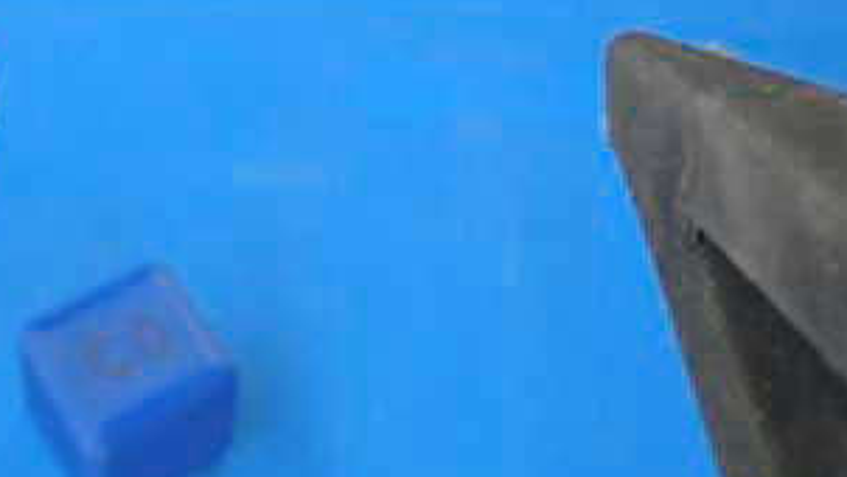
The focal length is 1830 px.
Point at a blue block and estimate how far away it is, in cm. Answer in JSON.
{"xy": [133, 380], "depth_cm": 43.3}
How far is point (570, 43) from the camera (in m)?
0.549
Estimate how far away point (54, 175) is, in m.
0.506
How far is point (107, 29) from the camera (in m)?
0.540
